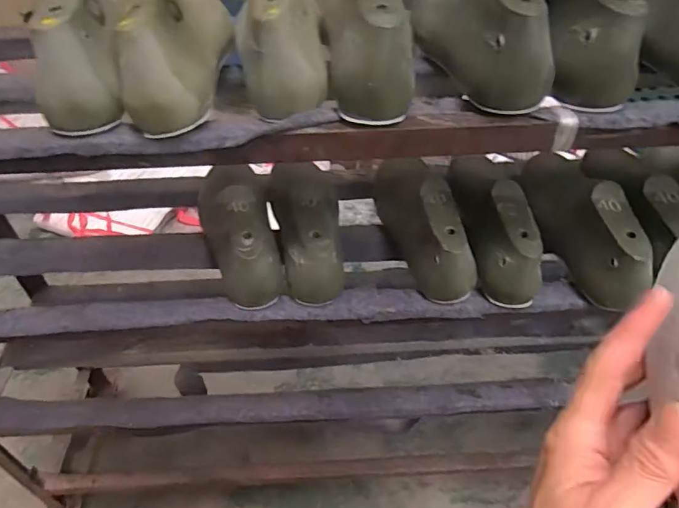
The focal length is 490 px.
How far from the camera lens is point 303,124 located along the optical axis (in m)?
0.366

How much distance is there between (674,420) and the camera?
21.5 cm

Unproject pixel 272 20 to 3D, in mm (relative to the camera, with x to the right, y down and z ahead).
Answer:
(-46, -161, 330)

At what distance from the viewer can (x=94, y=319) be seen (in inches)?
20.29

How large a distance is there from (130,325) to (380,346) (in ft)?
1.322

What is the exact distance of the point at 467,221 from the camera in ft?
1.879

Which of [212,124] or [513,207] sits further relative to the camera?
[513,207]

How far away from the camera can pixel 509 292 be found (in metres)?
0.506

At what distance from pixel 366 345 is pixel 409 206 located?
29.9 centimetres

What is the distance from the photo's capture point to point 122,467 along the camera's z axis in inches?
40.69

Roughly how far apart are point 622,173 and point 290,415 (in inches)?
20.03

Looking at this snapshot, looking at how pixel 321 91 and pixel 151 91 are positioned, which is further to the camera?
pixel 321 91

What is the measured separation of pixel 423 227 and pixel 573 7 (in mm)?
235

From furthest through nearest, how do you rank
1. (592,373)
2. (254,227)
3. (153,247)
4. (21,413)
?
(21,413)
(153,247)
(254,227)
(592,373)

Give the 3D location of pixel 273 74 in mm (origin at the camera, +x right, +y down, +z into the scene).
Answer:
(-49, -132, 355)

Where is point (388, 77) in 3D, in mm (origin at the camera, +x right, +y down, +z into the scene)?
(35, -128, 350)

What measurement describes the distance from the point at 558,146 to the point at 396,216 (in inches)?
9.09

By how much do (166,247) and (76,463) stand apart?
26.38 inches

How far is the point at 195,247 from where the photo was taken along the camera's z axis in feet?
1.951

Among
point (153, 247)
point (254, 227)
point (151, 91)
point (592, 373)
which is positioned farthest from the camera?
point (153, 247)

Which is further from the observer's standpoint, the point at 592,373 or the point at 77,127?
the point at 77,127

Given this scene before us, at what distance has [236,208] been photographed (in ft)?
1.698

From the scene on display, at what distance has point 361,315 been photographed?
52.2 cm
